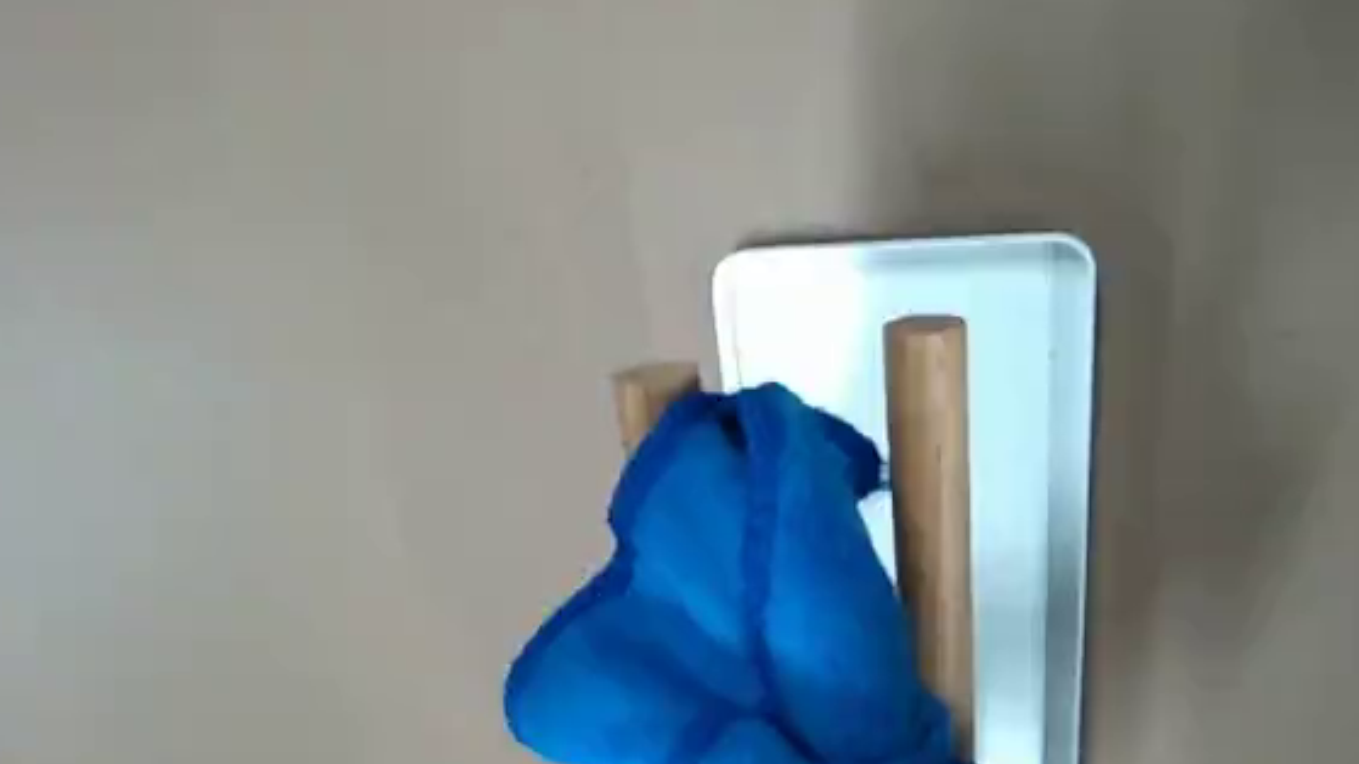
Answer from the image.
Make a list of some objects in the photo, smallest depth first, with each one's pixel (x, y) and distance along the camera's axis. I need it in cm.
- wooden rod: [643, 392], 15.7 cm
- wooden rod: [925, 356], 16.6 cm

